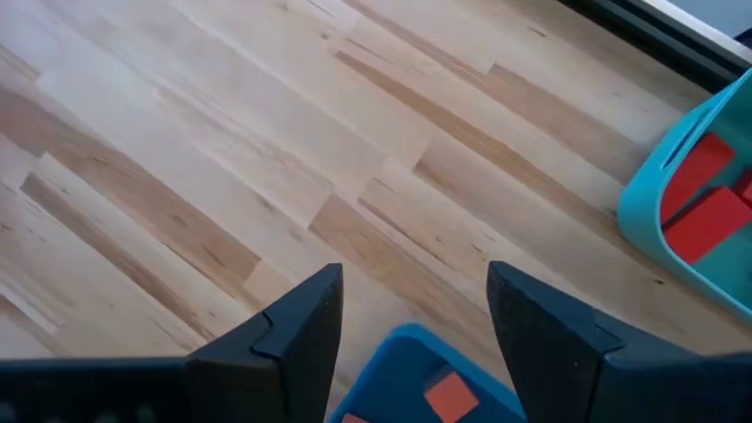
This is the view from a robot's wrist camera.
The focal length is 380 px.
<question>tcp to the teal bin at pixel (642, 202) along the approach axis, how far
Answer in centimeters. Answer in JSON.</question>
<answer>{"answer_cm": 13.9}</answer>
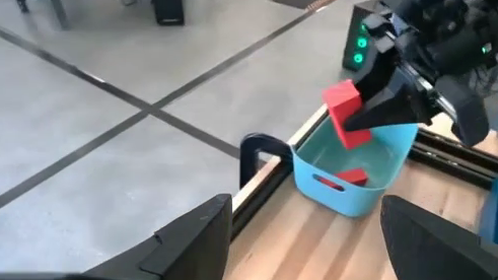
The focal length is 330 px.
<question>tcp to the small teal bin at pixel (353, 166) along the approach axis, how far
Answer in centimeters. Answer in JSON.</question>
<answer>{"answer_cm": 40.8}</answer>
